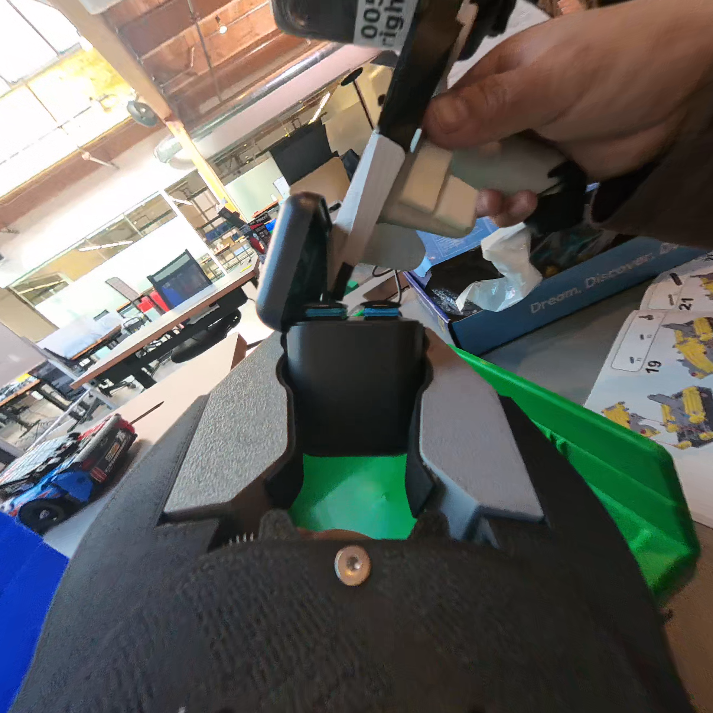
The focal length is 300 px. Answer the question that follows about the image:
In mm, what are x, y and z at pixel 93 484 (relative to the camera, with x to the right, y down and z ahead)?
(-325, 158, 370)

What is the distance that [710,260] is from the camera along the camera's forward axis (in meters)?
0.29

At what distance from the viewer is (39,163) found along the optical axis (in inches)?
190.32

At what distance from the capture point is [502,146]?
158 mm

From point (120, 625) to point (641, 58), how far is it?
228mm

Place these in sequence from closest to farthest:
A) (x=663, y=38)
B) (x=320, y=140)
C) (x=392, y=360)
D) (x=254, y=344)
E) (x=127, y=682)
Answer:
(x=127, y=682) → (x=392, y=360) → (x=663, y=38) → (x=254, y=344) → (x=320, y=140)

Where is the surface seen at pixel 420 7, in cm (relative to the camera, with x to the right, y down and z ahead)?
(2.6, -13.8, 11.9)

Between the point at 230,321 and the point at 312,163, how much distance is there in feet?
4.22

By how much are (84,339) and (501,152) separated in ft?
16.06

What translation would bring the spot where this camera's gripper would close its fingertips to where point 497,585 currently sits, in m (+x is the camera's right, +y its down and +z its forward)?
(0.023, 0.051, -0.105)

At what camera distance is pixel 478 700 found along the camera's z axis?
38 millimetres

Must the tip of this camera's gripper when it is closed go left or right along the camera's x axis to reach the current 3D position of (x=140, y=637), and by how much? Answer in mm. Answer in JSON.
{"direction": "left", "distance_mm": 30}

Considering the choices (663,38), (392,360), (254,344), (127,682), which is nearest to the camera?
(127,682)

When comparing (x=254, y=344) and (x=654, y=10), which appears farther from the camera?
(x=254, y=344)

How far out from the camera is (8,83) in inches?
175.16

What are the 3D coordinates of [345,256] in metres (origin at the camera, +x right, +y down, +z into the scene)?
(-0.004, -0.042, 0.125)

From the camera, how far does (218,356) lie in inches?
23.81

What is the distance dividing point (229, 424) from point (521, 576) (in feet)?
0.23

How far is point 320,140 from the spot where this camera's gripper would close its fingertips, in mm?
1697

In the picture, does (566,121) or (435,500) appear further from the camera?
(566,121)

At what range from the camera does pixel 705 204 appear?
0.14 meters

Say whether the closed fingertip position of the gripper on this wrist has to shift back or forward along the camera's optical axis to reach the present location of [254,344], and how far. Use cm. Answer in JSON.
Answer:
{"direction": "forward", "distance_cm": 115.9}

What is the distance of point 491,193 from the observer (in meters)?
0.17

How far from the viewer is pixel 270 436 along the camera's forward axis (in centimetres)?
7.8

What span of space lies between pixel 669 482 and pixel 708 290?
0.26 meters

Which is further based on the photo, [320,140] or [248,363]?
[320,140]

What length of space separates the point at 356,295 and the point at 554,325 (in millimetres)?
451
